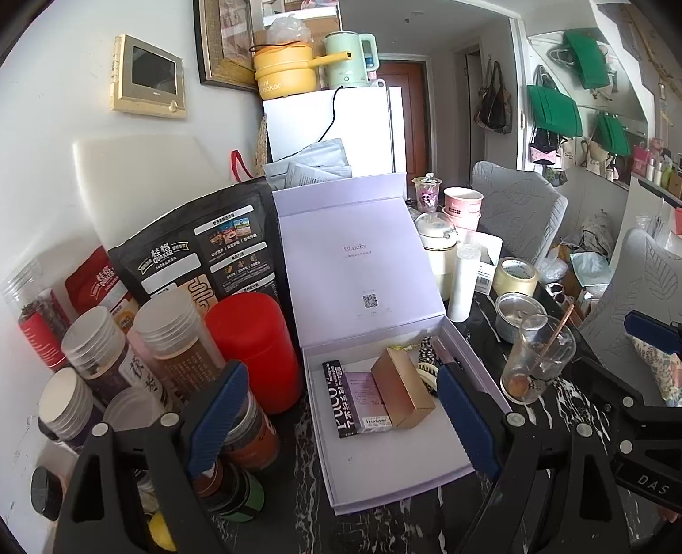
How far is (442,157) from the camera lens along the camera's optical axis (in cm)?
311.5

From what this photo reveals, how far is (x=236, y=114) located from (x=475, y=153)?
8.620 feet

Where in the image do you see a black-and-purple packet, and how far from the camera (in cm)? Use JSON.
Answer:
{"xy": [341, 399], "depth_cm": 32.2}

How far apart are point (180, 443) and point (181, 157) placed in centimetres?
55.3

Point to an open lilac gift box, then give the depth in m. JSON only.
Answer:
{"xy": [399, 467], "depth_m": 0.252}

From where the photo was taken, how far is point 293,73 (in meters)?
0.725

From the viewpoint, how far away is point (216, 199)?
1.031 ft

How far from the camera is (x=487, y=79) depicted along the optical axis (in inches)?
61.74

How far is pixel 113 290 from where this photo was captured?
10.01 inches

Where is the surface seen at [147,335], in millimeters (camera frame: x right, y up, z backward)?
(-146, -42, -163)

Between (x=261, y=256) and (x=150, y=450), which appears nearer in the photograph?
(x=150, y=450)

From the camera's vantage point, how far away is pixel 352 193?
437 millimetres

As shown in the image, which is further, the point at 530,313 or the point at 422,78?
the point at 422,78

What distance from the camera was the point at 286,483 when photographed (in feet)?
0.808

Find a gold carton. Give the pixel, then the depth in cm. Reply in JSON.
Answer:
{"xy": [401, 392], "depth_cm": 29.1}

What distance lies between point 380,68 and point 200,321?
12.804 ft

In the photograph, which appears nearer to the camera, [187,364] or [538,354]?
[187,364]

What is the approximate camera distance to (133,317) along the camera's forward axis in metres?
0.272

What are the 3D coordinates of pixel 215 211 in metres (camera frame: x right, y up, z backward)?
(-0.161, 0.085, -0.316)

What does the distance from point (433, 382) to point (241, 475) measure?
25.4cm

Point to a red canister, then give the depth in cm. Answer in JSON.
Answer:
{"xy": [253, 348], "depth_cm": 26.4}

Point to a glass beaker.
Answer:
[536, 361]
